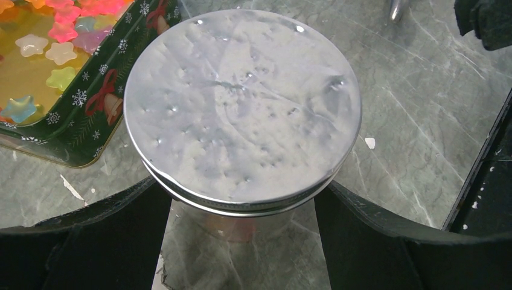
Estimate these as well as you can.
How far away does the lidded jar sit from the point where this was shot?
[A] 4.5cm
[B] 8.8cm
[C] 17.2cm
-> [B]
